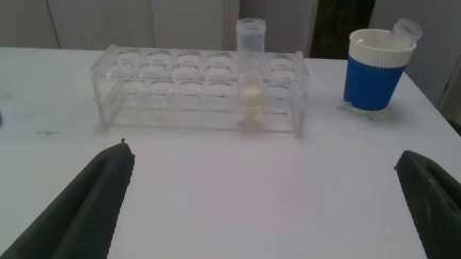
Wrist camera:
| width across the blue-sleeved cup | 6.4 centimeters. |
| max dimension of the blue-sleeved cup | 10.2 centimeters. |
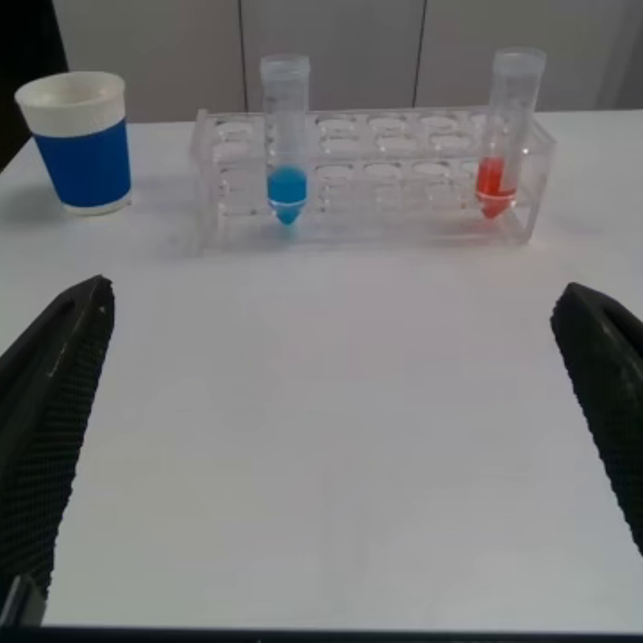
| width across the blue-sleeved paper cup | 6.3 centimeters. |
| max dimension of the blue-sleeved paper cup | 10.6 centimeters. |
